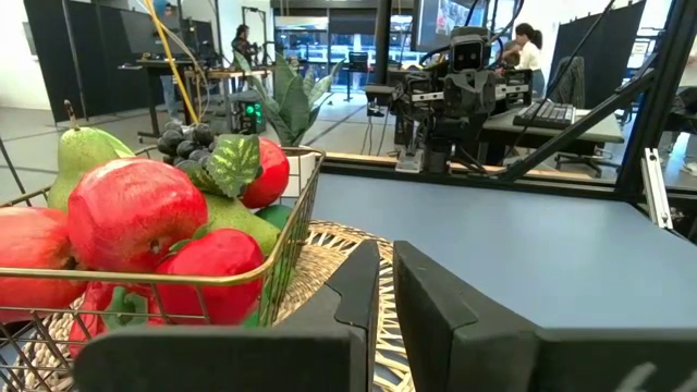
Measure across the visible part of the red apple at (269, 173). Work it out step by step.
Physical size ≈ 7.1 cm
Endpoints: (260, 207), (277, 146)
Apparent size = sqrt((277 - 260)^2 + (207 - 146)^2) = 63 px
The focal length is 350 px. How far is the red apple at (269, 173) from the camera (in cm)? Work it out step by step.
Distance = focal length * physical size / apparent size = 350 * 7.1 / 63 = 39.4 cm
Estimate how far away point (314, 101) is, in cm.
59.8
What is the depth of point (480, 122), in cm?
104.6
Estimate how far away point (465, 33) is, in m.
0.585
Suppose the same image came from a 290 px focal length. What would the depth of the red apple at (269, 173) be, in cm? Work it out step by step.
Distance = focal length * physical size / apparent size = 290 * 7.1 / 63 = 32.7 cm
